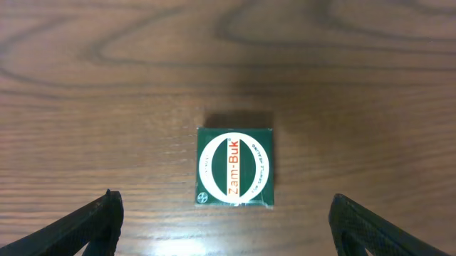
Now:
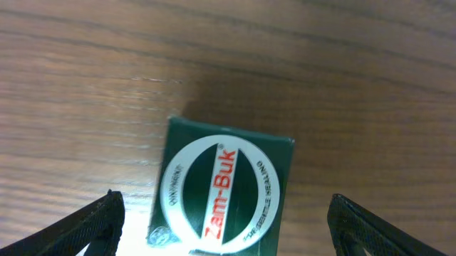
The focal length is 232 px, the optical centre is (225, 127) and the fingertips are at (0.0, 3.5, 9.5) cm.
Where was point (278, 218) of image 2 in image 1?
[270, 176]
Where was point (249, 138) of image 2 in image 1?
[244, 132]
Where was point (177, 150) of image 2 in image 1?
[204, 146]
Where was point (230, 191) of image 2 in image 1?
[239, 164]
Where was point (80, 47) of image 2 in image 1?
[137, 98]
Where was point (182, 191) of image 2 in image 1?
[211, 169]
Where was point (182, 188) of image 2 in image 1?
[210, 167]
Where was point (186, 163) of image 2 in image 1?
[211, 152]
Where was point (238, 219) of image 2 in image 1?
[246, 180]
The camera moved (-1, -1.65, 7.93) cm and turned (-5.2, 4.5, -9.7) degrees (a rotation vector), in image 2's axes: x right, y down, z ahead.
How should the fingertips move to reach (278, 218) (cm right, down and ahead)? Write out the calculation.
In image 1: (270, 176)
Lens distortion: small
Corrected for the turn = (270, 176) rotated by (5.2, -4.5, 9.7) degrees = (244, 159)
Parallax in y = 159 − 218 = -59 px
Pixels from centre = 159 − 127 = 32 px
Depth = (focal length × move down − pixels from centre × move ahead) ÷ parallax = (232 × (-1.65) − 32 × 7.93) ÷ (-59) = (-382.8 − 253.76) ÷ (-59) = -636.56 ÷ (-59) = 10.8 cm
Right of the camera = (x − centre x) × depth ÷ focal length = (278 − 225) × 10.8 ÷ 232 = 2.5 cm
Down from the camera = (y − centre y) × depth ÷ focal length = (218 − 127) × 10.8 ÷ 232 = 4.2 cm
Offset = (right, down, depth) − fingertips = (2.5, 4.2, 10.8) − (0.0, 3.5, 9.5) = (2.5, 0.7, 1.3) cm
Between the fingers? maybe
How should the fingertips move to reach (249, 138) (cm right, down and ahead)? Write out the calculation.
In image 1: (244, 132)
Lens distortion: small
Corrected for the turn = (244, 132) rotated by (5.2, -4.5, 9.7) degrees = (226, 113)
Parallax in y = 113 − 138 = -25 px
Pixels from centre = 113 − 127 = -14 px
Depth = (focal length × move down − pixels from centre × move ahead) ÷ parallax = (232 × (-1.65) − (-14) × 7.93) ÷ (-25) = (-382.8 − (-111.02)) ÷ (-25) = -271.78 ÷ (-25) = 10.9 cm
Right of the camera = (x − centre x) × depth ÷ focal length = (249 − 225) × 10.9 ÷ 232 = 1.1 cm
Down from the camera = (y − centre y) × depth ÷ focal length = (138 − 127) × 10.9 ÷ 232 = 0.5 cm
Offset = (right, down, depth) − fingertips = (1.1, 0.5, 10.9) − (0.0, 3.5, 9.5) = (1.1, -3.0, 1.4) cm
Between the fingers? no
